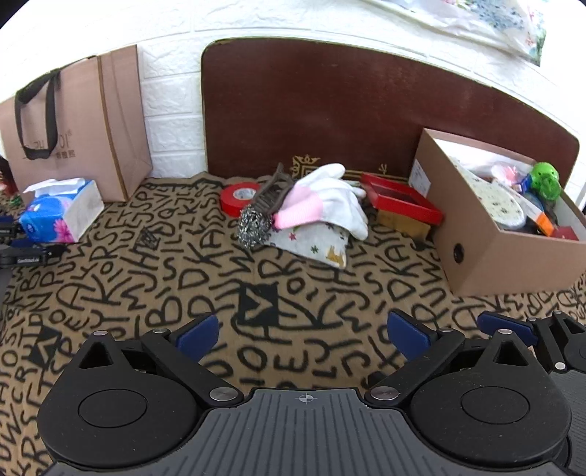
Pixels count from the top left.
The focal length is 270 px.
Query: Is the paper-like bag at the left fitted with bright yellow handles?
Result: No, its handle is dark.
Query: Compare the dark brown board at (348, 106) with the point at (253, 227): which one is closer to the camera? Tell me briefly.
Result: It looks like the point at (253, 227) is nearer.
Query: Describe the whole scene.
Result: A surface covered in tan and black patterned fabric sits in front of a dark brown board and a white brick wall. A bag and a blue and white package are on the left, a small pile of bundled items and a red tray are near the middle, and an open box of mixed items is on the right. Black gripper parts with blue pieces fill the bottom of the view.
Query: In this photo, does the cardboard box at (509, 256) lie less than 20 in from the point the shot was taken from?
Result: Yes.
Query: Tell me if the point at (315, 245) is beyond 8 in from the camera.
Result: Yes.
